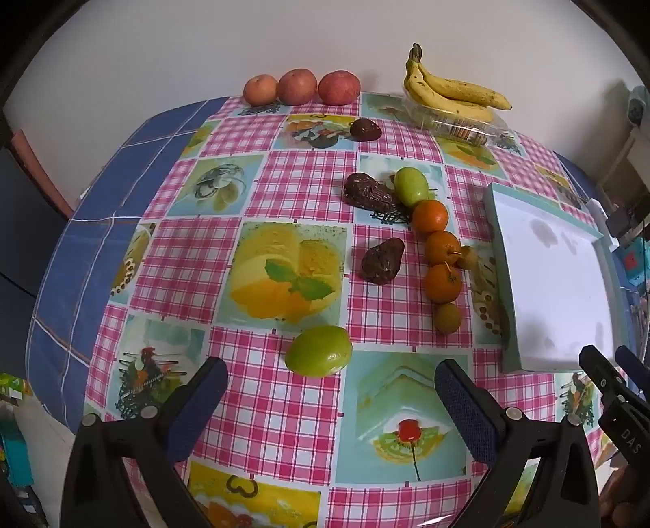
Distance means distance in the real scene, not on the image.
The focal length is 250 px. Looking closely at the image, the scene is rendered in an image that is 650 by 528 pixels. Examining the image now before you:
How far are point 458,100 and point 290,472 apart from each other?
21.73 inches

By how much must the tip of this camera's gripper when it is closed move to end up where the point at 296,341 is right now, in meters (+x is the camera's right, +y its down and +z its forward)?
(-0.024, 0.006, 0.048)

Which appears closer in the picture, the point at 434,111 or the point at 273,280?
the point at 273,280

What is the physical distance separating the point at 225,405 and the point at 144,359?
10.3 centimetres

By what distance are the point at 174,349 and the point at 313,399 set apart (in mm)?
138

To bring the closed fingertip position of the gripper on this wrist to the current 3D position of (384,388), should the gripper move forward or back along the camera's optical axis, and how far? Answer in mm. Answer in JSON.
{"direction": "forward", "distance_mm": 56}

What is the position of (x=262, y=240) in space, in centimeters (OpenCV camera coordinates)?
(-6.8, -4.6, 24.6)

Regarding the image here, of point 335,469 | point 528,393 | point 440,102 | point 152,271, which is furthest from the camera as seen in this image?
point 440,102

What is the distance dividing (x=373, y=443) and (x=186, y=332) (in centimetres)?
19.2

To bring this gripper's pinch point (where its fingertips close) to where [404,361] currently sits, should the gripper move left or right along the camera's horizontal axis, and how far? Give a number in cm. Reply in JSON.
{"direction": "right", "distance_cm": 6.3}

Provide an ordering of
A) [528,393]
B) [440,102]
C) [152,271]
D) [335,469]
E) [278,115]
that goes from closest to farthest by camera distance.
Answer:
[335,469] → [528,393] → [152,271] → [440,102] → [278,115]

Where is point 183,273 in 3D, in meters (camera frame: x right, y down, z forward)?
(-0.153, -0.013, 0.232)

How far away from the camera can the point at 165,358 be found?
19.4 cm

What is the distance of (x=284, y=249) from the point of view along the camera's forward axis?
241 mm

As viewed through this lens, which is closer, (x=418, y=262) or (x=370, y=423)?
(x=370, y=423)

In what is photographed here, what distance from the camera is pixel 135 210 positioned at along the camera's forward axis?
0.903 ft

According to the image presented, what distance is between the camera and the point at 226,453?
15.6 cm

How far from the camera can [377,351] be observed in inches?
7.88

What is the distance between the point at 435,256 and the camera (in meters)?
0.215

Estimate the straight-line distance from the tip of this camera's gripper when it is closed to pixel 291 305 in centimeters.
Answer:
9.5

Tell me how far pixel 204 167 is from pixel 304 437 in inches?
14.10

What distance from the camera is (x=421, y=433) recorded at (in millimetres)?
167

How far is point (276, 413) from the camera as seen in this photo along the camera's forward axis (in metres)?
0.176

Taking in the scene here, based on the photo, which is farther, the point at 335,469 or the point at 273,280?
the point at 273,280

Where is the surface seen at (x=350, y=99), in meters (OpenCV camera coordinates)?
(0.039, -0.335, 0.357)

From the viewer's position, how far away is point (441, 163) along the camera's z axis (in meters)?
0.292

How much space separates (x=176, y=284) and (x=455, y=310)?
27.1 centimetres
